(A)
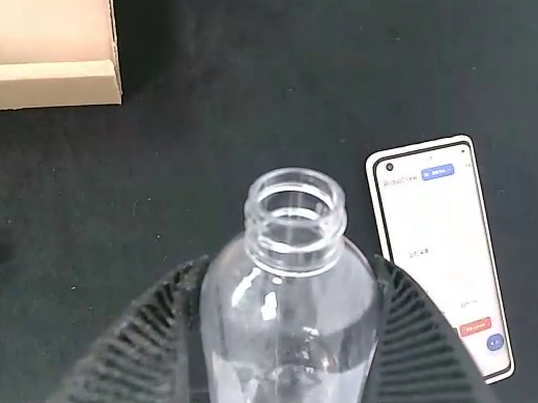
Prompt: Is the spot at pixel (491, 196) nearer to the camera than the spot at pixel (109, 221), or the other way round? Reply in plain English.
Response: Pretty sure it's the spot at pixel (109, 221).

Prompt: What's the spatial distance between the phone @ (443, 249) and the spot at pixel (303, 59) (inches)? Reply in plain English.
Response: Best guess: 5.9 in.

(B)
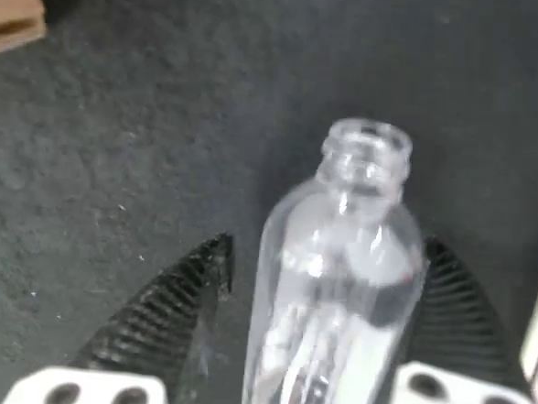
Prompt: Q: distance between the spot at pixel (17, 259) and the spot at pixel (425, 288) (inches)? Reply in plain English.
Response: Around 5.5 in, point to point.

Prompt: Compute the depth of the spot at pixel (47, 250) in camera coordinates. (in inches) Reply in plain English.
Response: I'd estimate 5.9 in.

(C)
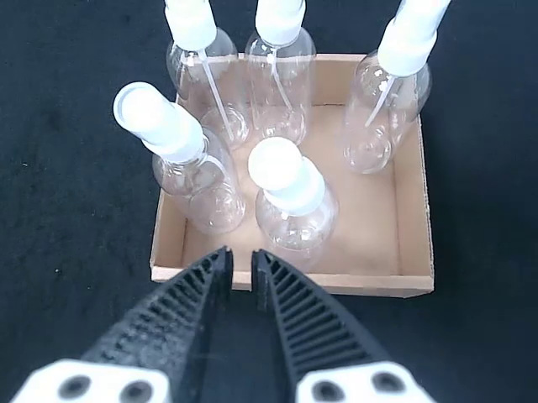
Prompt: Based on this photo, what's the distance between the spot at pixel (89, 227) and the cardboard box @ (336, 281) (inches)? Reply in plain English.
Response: I'd say 6.8 in.

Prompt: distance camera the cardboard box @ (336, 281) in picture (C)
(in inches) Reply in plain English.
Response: It's roughly 8.0 in from the lens.

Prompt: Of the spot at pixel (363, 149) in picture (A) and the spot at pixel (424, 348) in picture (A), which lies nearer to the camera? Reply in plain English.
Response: Looks like the spot at pixel (424, 348) in picture (A).

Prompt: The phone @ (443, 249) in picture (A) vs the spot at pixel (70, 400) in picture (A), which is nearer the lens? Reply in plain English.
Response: That would be the spot at pixel (70, 400) in picture (A).

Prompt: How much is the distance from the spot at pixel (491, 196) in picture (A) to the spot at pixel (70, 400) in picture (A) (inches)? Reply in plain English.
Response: It comes to 11.7 in.

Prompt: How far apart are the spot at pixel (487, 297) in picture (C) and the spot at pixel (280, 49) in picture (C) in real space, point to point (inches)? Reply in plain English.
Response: It's about 7.9 in.

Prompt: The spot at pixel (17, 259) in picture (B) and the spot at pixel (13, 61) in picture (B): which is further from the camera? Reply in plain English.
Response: Looks like the spot at pixel (17, 259) in picture (B).

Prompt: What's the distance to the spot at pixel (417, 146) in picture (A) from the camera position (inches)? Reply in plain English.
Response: It's 11.8 in away.

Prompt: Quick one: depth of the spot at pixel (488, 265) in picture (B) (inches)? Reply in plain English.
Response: About 5.2 in from the camera.

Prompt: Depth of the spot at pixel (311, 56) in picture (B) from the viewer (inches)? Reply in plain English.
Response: It's roughly 4.1 in from the lens.

